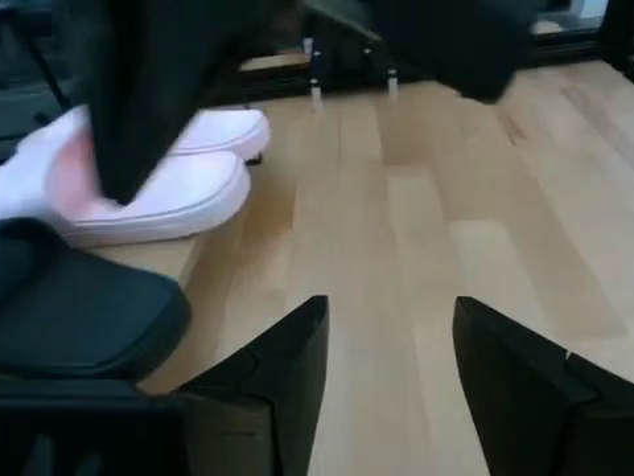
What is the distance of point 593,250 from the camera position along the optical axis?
0.322 metres

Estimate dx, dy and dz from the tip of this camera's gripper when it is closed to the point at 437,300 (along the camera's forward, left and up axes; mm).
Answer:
(204, -72, -27)

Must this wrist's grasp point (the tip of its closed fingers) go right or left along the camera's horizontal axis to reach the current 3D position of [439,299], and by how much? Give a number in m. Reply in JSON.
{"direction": "right", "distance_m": 0.073}

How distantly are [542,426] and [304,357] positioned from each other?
0.040 metres

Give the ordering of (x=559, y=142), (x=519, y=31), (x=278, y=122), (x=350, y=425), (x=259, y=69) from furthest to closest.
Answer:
(x=259, y=69) > (x=278, y=122) > (x=559, y=142) > (x=350, y=425) > (x=519, y=31)

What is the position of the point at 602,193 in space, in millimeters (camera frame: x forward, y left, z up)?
(368, -261, 40)

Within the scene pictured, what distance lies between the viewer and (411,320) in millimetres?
305

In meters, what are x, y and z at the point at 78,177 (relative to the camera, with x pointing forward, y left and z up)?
(0.352, 0.187, 0.047)

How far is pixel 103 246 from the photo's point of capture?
1.141 ft

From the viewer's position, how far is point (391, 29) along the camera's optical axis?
0.320ft

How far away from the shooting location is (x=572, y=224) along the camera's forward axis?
34.7 cm

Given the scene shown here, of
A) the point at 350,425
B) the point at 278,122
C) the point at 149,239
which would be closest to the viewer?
the point at 350,425

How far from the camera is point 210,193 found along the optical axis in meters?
0.330

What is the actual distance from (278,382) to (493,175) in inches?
15.85

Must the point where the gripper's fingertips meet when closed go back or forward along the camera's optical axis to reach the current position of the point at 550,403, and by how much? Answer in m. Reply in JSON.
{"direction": "back", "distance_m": 0.049}

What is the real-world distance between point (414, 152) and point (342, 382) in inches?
11.06

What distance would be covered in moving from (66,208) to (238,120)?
0.544ft

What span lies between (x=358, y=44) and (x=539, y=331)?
45.8 centimetres

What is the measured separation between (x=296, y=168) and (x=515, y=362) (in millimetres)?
423

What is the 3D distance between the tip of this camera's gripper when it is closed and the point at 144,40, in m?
0.098

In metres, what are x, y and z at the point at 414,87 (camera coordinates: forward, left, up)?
(0.582, -0.135, 0.207)

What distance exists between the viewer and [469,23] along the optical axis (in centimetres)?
9.5

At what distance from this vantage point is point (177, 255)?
1.077 ft

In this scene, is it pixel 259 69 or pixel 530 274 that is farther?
pixel 259 69

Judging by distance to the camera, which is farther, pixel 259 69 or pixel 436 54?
pixel 259 69

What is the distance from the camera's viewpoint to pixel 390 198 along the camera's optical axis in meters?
0.412

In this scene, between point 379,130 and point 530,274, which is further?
point 379,130
